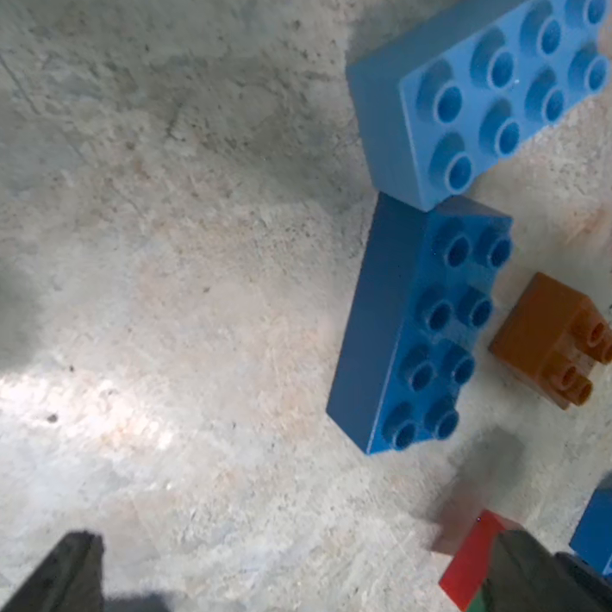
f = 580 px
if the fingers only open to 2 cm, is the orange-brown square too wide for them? yes
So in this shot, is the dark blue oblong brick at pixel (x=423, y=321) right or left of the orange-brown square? left
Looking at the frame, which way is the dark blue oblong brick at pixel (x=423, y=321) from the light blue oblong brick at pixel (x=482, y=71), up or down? down
